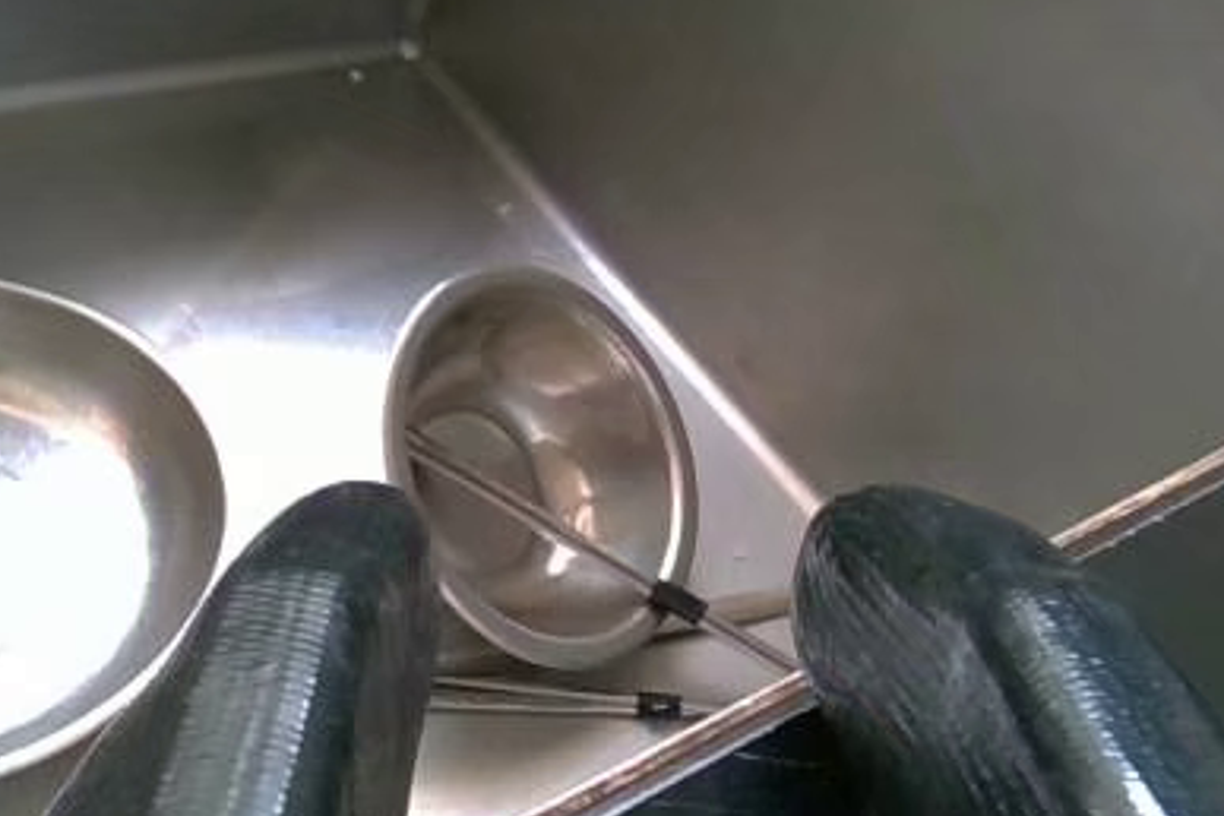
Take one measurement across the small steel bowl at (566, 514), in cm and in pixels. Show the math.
Physical span ~ 12.8 cm
Edges: (460, 278), (627, 650)
Span in pixels = sqrt((627 - 460)**2 + (650 - 278)**2) = 408 px
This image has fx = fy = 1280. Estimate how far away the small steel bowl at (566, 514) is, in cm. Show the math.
Depth = focal length * physical span / span in pixels = 1280 * 12.8 / 408 = 40.2 cm
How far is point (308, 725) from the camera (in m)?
0.064
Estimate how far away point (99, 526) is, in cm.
38.9
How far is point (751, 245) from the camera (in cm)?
46.1
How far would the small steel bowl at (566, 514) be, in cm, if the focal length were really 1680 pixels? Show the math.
Depth = focal length * physical span / span in pixels = 1680 * 12.8 / 408 = 52.7 cm
